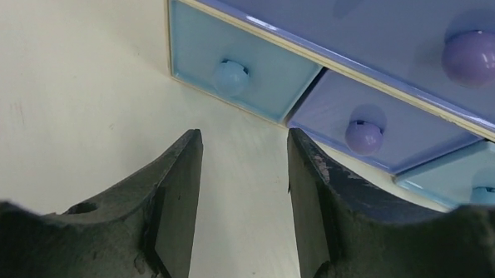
The horizontal offset in the image from the tool tip to the purple drawer seen at (350, 115) is 5 centimetres right.
The round knob seen at (475, 54) lies roughly 9 centimetres from the fingertips.
